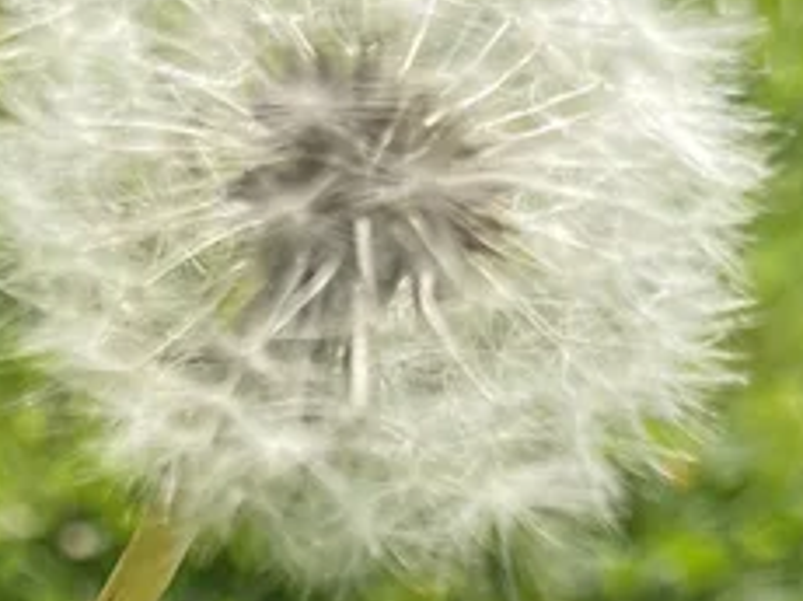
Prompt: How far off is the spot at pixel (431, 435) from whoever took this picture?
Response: 7.5 in

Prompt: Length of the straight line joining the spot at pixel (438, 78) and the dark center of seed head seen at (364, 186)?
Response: 0.4 in

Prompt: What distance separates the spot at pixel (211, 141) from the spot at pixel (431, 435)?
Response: 0.8 in

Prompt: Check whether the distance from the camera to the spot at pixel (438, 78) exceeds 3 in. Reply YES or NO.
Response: YES

